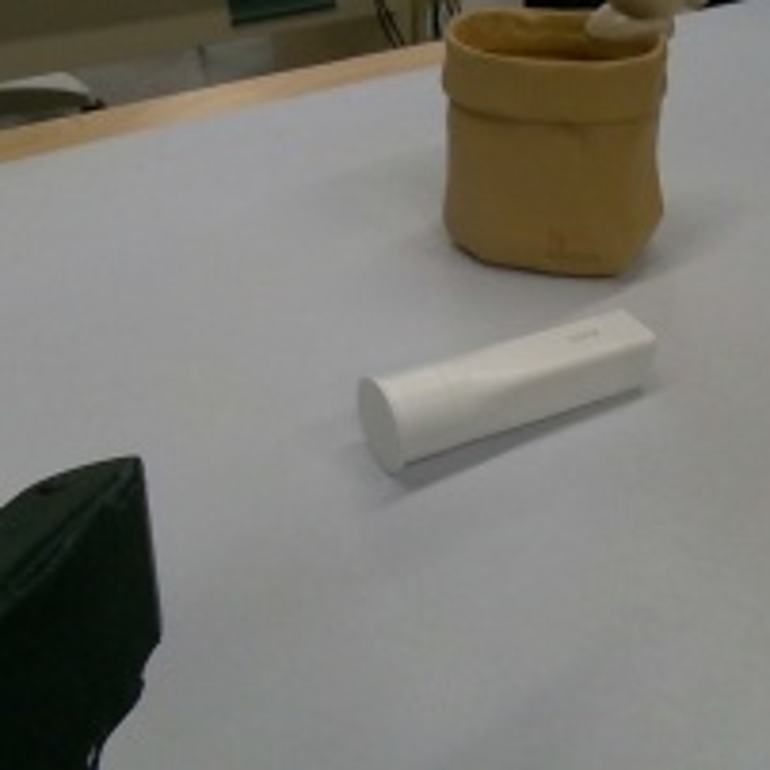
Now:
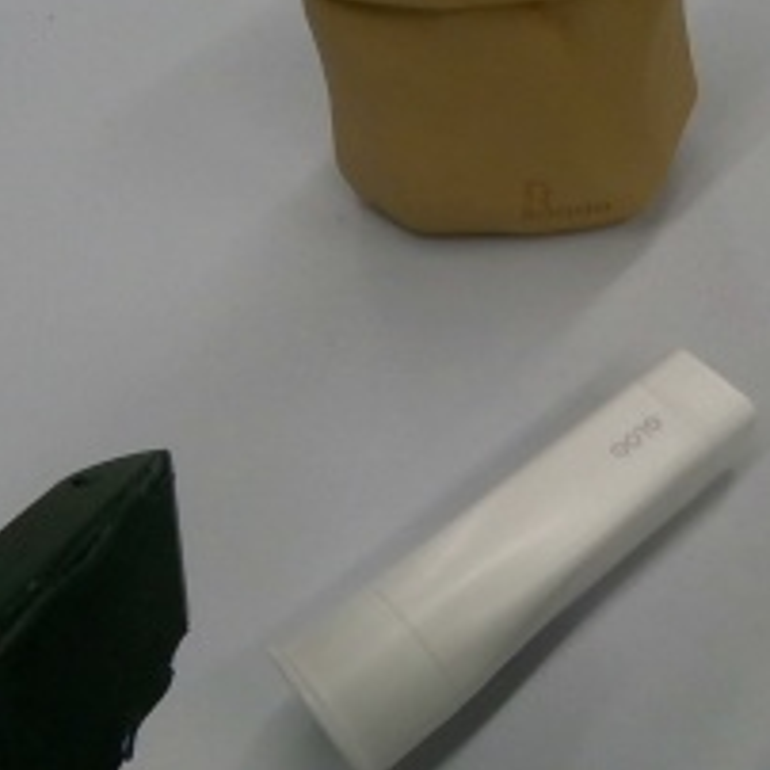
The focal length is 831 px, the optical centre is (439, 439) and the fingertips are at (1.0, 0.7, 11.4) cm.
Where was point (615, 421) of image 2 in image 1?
[575, 327]
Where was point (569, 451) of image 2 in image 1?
[545, 335]
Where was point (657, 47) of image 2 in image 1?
[635, 165]
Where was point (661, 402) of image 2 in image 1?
[603, 326]
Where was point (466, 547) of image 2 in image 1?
[479, 360]
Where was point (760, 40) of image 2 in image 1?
[717, 212]
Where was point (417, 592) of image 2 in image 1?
[451, 370]
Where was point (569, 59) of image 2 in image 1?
[584, 161]
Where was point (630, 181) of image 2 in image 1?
[613, 245]
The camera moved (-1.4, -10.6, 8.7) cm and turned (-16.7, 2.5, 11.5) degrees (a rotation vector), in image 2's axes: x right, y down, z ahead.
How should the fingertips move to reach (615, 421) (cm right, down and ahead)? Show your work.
In image 1: (575, 327)
Lens distortion: small
With the camera's turn undone = (575, 327) rotated by (16.7, -2.5, -11.5) degrees = (496, 41)
Shift in y = 41 − 421 = -380 px
Pixels from centre = 41 − 439 = -398 px
Depth = (focal length × move down − pixels from centre × move ahead) / shift = (831 × (-10.6) − (-398) × 8.7) / (-380) = (-8808.6 − (-3462.6)) / (-380) = -5346 / (-380) = 14.1 cm
Right of the camera = (x − centre x) × depth / focal length = (615 − 439) × 14.1 / 831 = 3.0 cm
Down from the camera = (y − centre y) × depth / focal length = (421 − 439) × 14.1 / 831 = -0.3 cm
From the fingertips = (right, down, depth) − fingertips = (3.0, -0.3, 14.1) − (1.0, 0.7, 11.4) = (2.0, -1.0, 2.7) cm
Between the fingers? no
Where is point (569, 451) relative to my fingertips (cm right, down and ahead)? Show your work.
In image 1: (545, 335)
Lens distortion: small
With the camera's turn undone = (545, 335) rotated by (16.7, -2.5, -11.5) degrees = (466, 57)
Shift in y = 57 − 451 = -394 px
Pixels from centre = 57 − 439 = -382 px
Depth = (focal length × move down − pixels from centre × move ahead) / shift = (831 × (-10.6) − (-382) × 8.7) / (-394) = (-8808.6 − (-3323.4)) / (-394) = -5485.2 / (-394) = 13.9 cm
Right of the camera = (x − centre x) × depth / focal length = (569 − 439) × 13.9 / 831 = 2.2 cm
Down from the camera = (y − centre y) × depth / focal length = (451 − 439) × 13.9 / 831 = 0.2 cm
From the fingertips = (right, down, depth) − fingertips = (2.2, 0.2, 13.9) − (1.0, 0.7, 11.4) = (1.2, -0.5, 2.5) cm
Between the fingers? no
